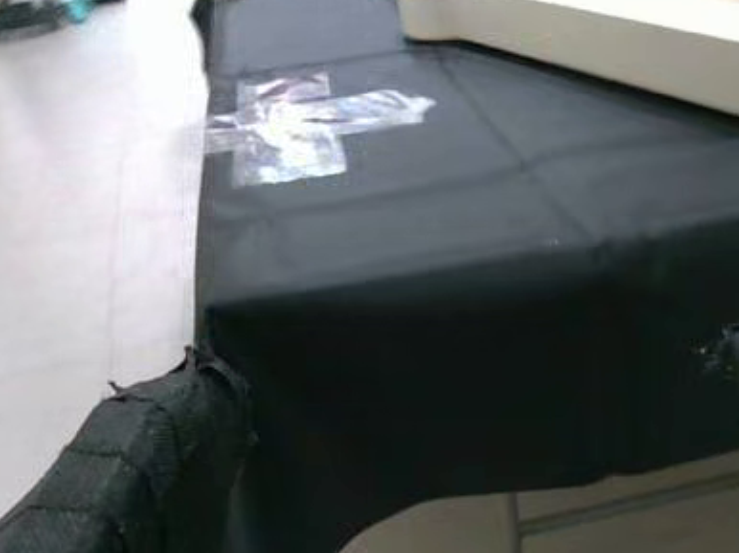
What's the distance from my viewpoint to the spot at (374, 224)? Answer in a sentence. It's roughly 32.2 cm from the lens.
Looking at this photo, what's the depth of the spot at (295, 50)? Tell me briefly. 51.9 cm.
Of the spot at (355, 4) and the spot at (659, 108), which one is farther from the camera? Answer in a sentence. I think the spot at (355, 4).
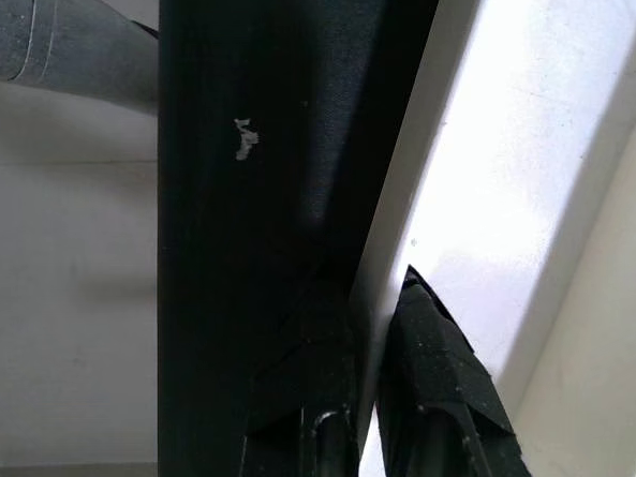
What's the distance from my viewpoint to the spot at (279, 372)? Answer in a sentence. It's roughly 6.5 cm from the lens.
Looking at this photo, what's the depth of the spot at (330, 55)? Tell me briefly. 9.5 cm.
